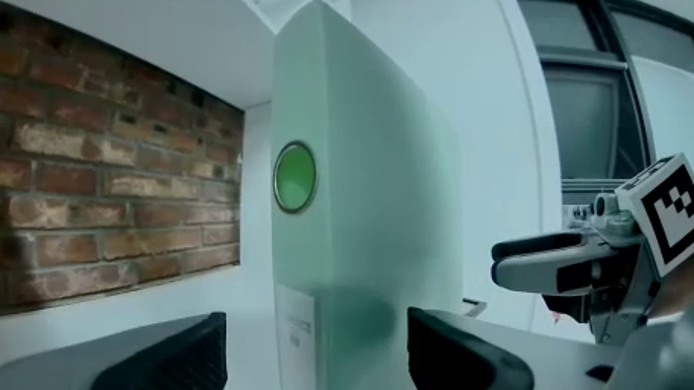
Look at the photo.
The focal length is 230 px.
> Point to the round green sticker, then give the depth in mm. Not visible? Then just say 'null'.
[295, 178], 78 millimetres
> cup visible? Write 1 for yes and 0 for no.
0
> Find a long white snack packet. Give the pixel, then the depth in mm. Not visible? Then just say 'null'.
null
